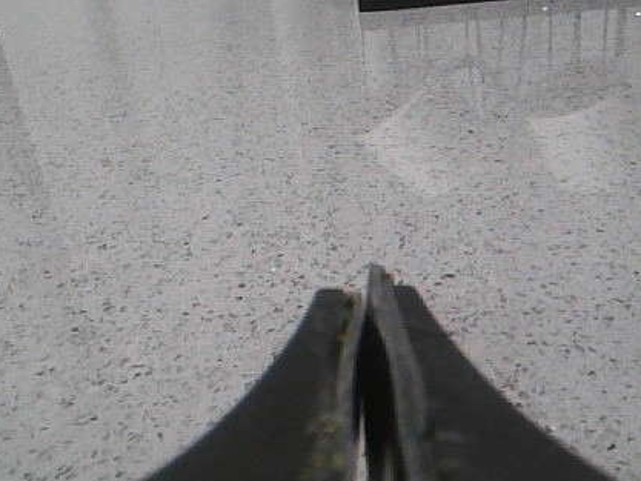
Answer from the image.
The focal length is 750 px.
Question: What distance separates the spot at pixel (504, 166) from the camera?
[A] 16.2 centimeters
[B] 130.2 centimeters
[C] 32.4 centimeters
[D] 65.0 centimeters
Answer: C

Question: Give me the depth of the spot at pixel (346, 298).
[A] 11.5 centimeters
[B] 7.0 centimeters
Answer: A

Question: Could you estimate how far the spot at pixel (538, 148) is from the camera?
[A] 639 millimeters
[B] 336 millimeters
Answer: B

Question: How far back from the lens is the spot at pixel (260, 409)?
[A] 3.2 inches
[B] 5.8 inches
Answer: A

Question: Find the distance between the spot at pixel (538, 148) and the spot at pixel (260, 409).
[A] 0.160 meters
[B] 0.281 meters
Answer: B

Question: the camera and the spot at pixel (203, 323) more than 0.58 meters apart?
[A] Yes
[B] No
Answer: B

